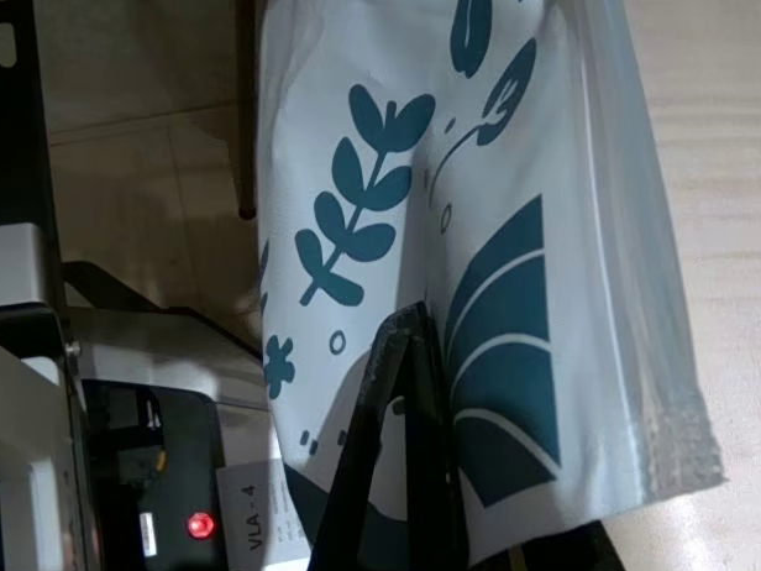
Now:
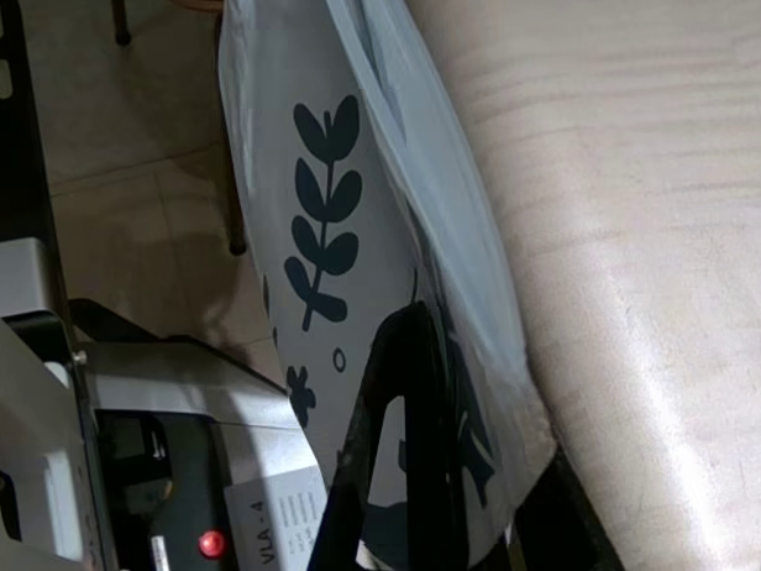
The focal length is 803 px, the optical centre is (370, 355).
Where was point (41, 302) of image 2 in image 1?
[34, 290]
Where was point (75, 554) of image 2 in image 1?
[56, 568]
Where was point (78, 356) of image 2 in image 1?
[71, 347]
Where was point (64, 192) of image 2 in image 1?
[72, 139]
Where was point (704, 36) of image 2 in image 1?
out of view
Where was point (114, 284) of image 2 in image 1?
[118, 240]
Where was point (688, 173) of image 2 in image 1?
[730, 238]
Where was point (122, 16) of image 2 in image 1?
out of view
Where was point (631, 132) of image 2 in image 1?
[673, 188]
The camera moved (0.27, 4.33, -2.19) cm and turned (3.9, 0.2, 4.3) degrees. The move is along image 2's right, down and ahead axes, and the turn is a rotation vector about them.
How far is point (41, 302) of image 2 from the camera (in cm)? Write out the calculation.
In image 1: (34, 290)
Lens distortion: small
Corrected for the turn = (34, 290) rotated by (-3.9, -0.2, -4.3) degrees = (30, 370)
Disparity in y = 370 − 302 = 68 px
Pixels from centre = 370 − 355 = 15 px
Depth = (focal length × move down − pixels from centre × move ahead) / disparity = (803 × 4.33 − 15 × (-2.19)) / 68 = (3476.99 − (-32.85)) / 68 = 3509.84 / 68 = 51.6 cm
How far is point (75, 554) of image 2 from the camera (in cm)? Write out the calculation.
In image 1: (56, 568)
Lens distortion: small
Corrected for the turn = (56, 568) rotated by (-3.9, -0.2, -4.3) degrees = (65, 652)
Disparity in y = 652 − 554 = 98 px
Pixels from centre = 652 − 355 = 297 px
Depth = (focal length × move down − pixels from centre × move ahead) / disparity = (803 × 4.33 − 297 × (-2.19)) / 98 = (3476.99 − (-650.43)) / 98 = 4127.42 / 98 = 42.1 cm
